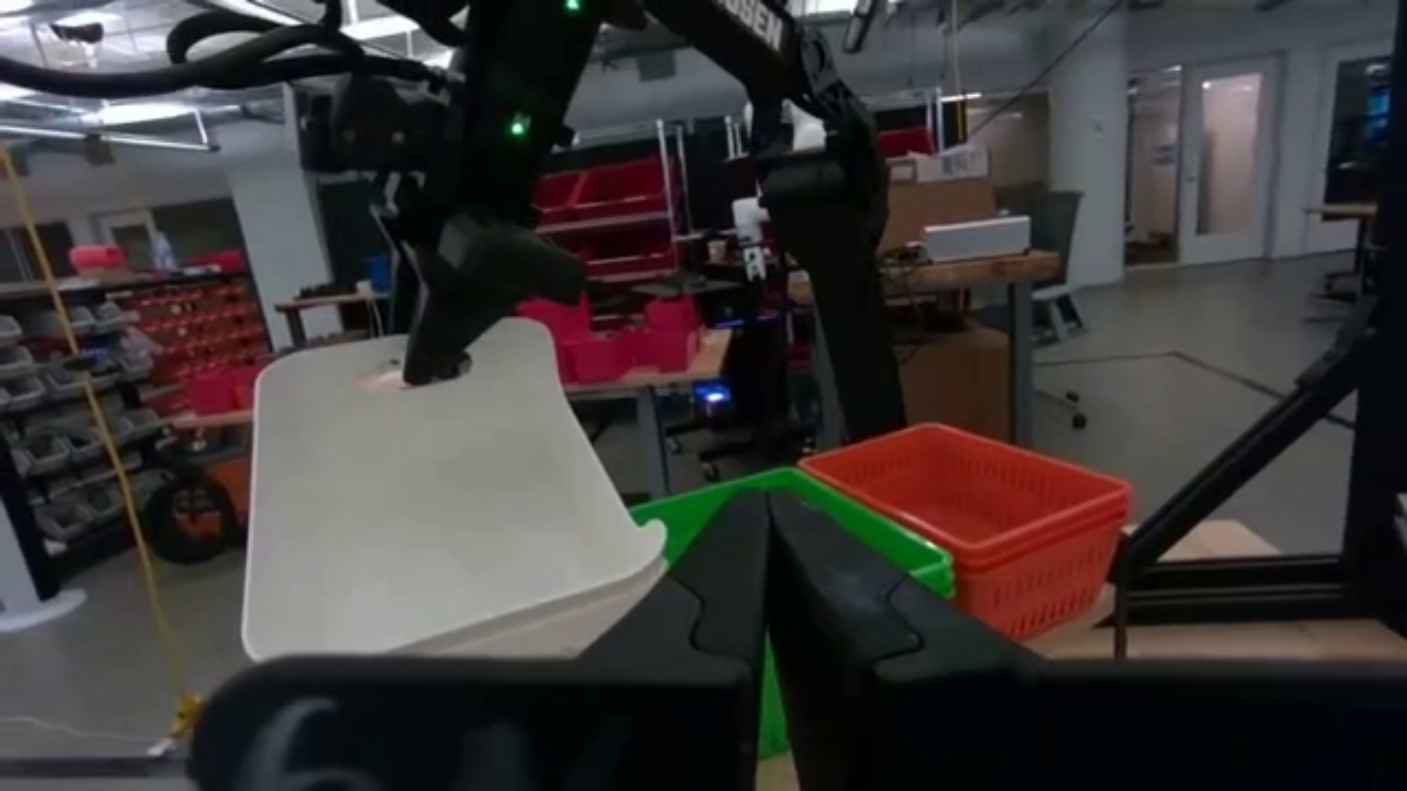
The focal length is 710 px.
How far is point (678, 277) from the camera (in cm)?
331.2
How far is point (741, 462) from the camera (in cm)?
352.2
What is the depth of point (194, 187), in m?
4.77
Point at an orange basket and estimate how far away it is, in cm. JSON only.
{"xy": [1007, 506], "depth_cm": 42.6}
